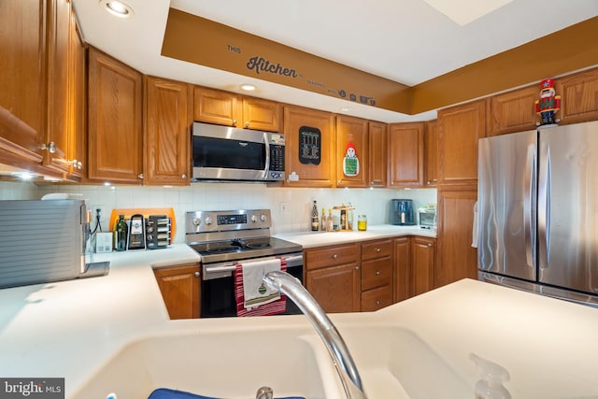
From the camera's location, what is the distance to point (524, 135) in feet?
6.21

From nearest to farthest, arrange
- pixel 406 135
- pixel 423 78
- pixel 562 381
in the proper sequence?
pixel 562 381
pixel 423 78
pixel 406 135

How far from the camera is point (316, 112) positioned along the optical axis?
105 inches

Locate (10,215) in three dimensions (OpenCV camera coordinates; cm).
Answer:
(-121, 7, 112)

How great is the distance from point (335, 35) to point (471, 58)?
121 cm

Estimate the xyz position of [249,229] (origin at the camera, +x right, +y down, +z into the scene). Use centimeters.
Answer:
(-47, 28, 253)

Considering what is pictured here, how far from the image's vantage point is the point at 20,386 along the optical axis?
57 centimetres

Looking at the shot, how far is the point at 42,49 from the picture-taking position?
844 millimetres

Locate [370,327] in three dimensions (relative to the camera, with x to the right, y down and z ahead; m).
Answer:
(0.22, 0.39, 0.81)

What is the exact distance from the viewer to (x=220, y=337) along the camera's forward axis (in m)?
0.76

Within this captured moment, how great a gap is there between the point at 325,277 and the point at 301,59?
184 centimetres

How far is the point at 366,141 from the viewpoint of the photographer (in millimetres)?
3020

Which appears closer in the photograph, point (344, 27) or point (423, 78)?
point (344, 27)

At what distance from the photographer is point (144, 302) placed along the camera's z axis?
1013 mm

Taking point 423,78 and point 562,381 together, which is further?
point 423,78

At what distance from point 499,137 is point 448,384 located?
2065 millimetres

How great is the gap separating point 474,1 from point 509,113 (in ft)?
4.06

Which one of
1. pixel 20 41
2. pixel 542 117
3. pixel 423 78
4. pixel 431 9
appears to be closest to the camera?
pixel 20 41

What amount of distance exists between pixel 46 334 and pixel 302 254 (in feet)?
5.30

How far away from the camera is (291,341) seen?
77 centimetres

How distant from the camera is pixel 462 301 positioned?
3.37 feet

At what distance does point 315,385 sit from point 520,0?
85.5 inches

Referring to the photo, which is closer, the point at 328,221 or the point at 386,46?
the point at 386,46
